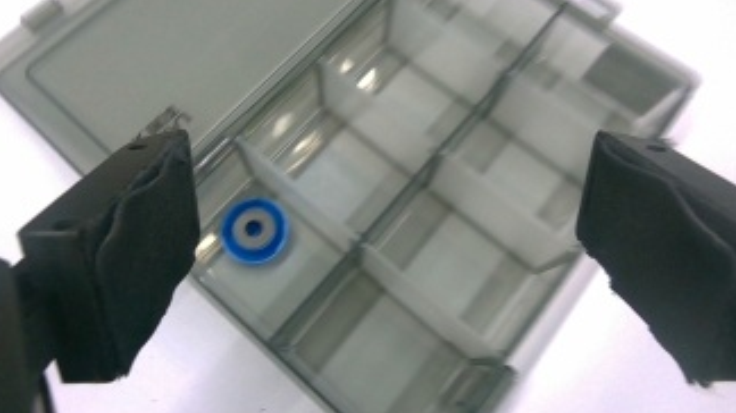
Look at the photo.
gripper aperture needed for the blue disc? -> 2.9 cm
